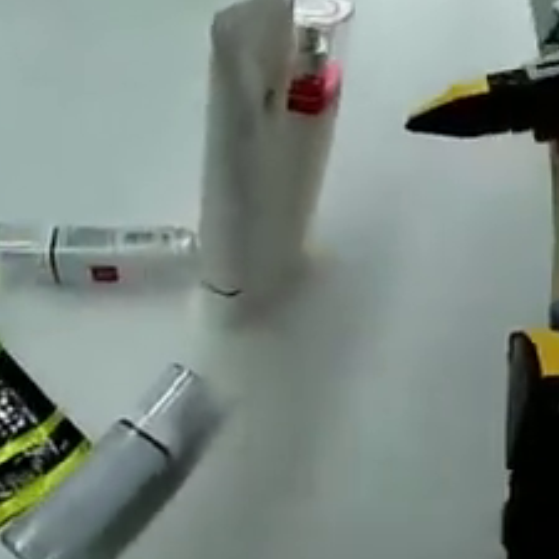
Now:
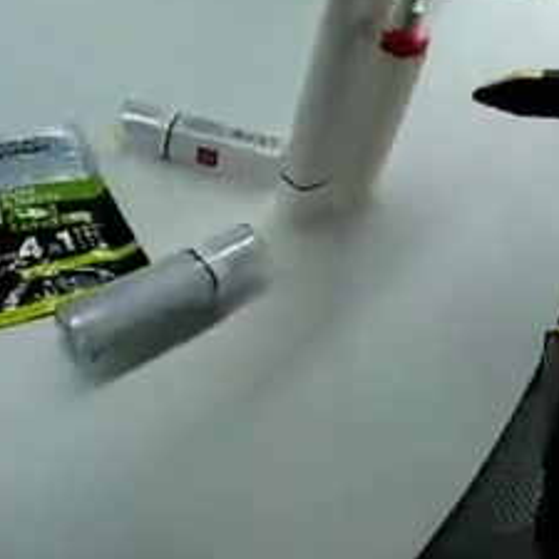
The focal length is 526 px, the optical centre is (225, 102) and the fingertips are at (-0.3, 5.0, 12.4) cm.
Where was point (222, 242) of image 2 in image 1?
[156, 394]
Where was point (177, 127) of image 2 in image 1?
[60, 247]
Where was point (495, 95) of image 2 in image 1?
[434, 120]
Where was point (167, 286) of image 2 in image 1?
[114, 471]
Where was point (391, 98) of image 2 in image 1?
[308, 161]
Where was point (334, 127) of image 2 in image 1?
[251, 220]
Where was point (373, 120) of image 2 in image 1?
[293, 192]
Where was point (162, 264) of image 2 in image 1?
[99, 444]
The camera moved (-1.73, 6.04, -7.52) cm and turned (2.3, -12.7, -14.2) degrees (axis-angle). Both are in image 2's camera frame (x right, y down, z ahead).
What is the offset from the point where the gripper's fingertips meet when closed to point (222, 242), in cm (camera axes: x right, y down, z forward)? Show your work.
Same point in image 1: (156, 394)
Lens distortion: too large to triangulate
Depth by eye: about 29.1 cm
Right of the camera: about -0.2 cm
Down from the camera: about 7.9 cm
From the fingertips = (right, down, depth) - fingertips = (-0.2, 7.9, 29.1) - (-0.3, 5.0, 12.4) = (0.1, 2.9, 16.7) cm
Would the fingertips close on that exact spot? no
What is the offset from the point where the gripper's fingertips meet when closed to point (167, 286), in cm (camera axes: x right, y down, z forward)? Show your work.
Same point in image 1: (114, 471)
Lens distortion: too large to triangulate
Depth by eye: about 25.5 cm
Right of the camera: about -2.9 cm
Down from the camera: about 9.4 cm
From the fingertips = (right, down, depth) - fingertips = (-2.9, 9.4, 25.5) - (-0.3, 5.0, 12.4) = (-2.6, 4.4, 13.1) cm
Would the fingertips close on that exact spot? no
